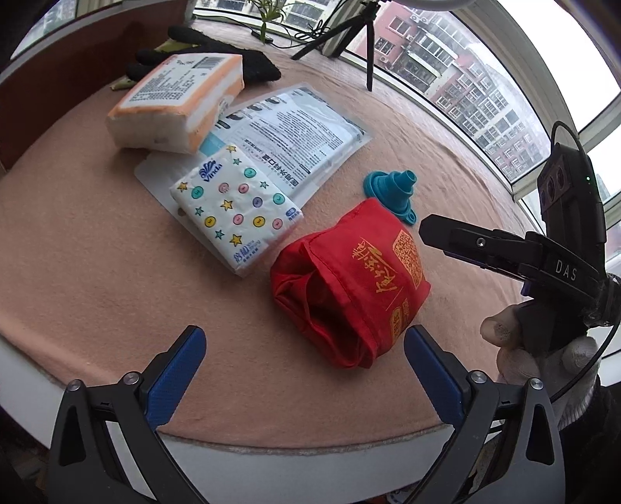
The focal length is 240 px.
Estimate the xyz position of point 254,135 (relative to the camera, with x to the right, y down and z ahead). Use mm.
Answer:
(-44, -105, 182)

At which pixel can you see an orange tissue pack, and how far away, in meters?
(179, 101), 0.118 meters

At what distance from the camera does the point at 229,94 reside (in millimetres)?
166

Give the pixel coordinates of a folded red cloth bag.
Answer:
[349,287]

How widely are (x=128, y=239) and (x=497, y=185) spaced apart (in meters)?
0.958

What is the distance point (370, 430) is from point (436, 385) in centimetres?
11.2

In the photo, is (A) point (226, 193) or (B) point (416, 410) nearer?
(A) point (226, 193)

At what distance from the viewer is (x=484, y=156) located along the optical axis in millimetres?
612

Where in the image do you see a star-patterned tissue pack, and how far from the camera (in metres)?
(236,209), 0.133 metres

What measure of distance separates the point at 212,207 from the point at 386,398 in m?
0.190

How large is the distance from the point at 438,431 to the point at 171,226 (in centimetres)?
30.8

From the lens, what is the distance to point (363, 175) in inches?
9.97

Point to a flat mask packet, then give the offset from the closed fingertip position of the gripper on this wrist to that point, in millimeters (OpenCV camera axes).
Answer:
(291, 135), offset (-13, -146, 68)

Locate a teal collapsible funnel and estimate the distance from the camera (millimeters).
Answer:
(392, 190), 228 millimeters

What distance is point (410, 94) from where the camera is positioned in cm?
49.6

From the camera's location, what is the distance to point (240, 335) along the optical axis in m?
0.141

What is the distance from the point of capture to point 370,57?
0.336 m

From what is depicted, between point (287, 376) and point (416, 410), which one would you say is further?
point (416, 410)

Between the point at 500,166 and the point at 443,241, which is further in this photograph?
the point at 500,166

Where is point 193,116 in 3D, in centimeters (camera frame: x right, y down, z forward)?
(-7.7, -9.6, 12.9)

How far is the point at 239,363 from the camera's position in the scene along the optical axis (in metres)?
0.134

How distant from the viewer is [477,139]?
58.2cm
